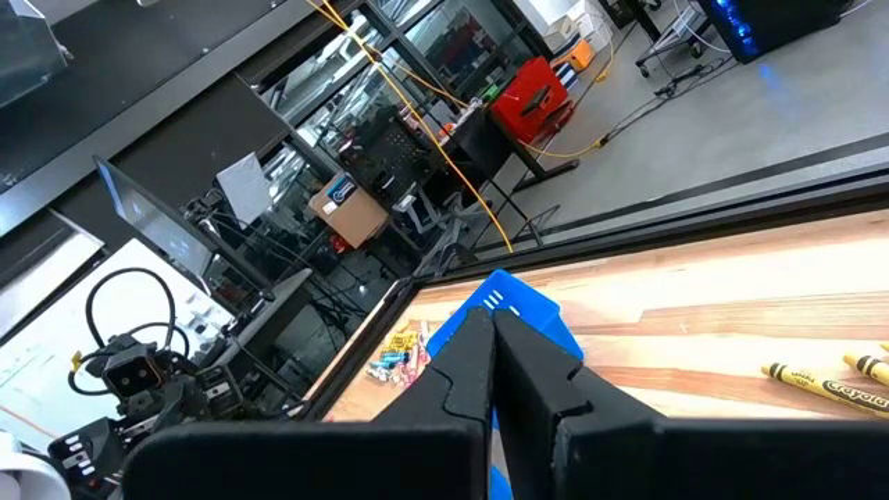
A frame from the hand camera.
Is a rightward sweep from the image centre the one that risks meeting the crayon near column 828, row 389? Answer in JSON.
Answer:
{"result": "yes"}
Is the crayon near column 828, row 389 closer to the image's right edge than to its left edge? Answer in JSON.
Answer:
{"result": "yes"}
